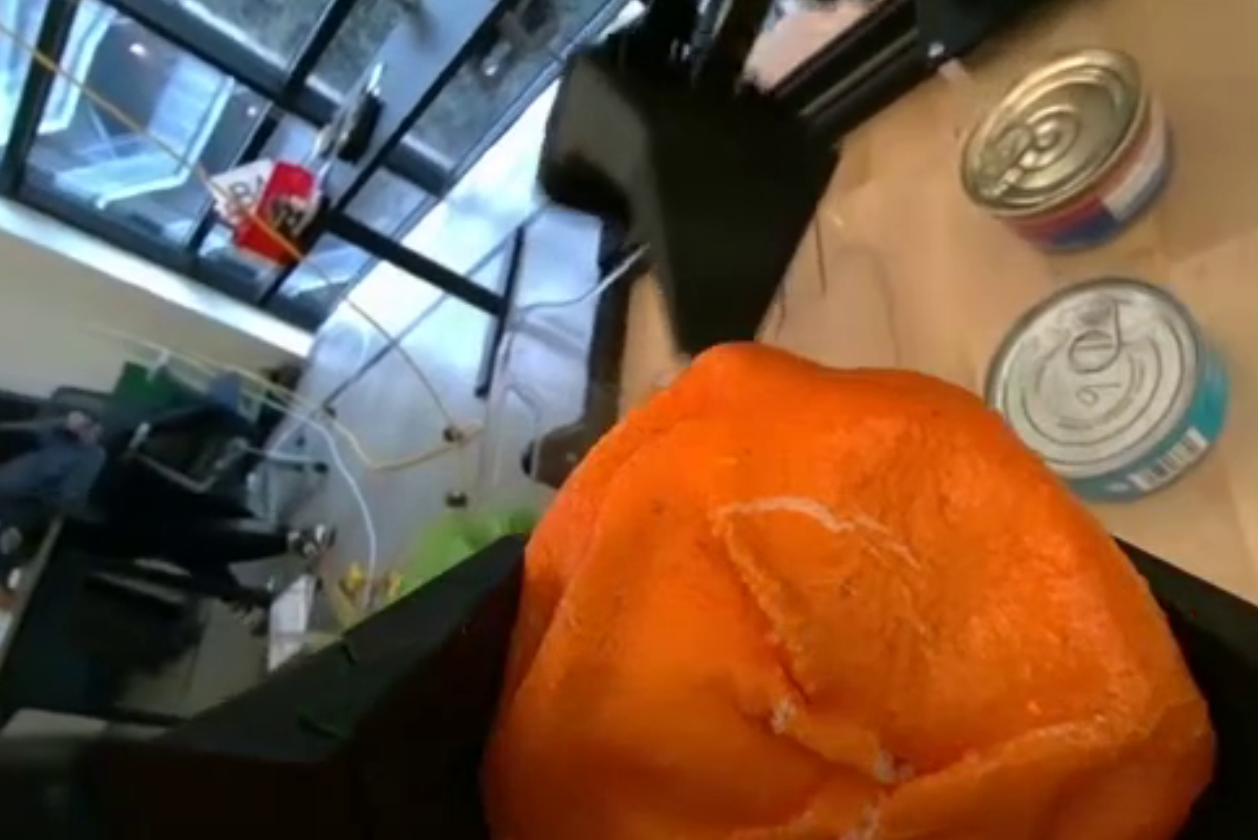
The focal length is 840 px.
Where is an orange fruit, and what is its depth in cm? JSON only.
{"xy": [848, 612], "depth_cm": 7.1}
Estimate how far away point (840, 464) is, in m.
0.078
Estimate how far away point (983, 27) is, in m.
0.538
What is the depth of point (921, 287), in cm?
50.4
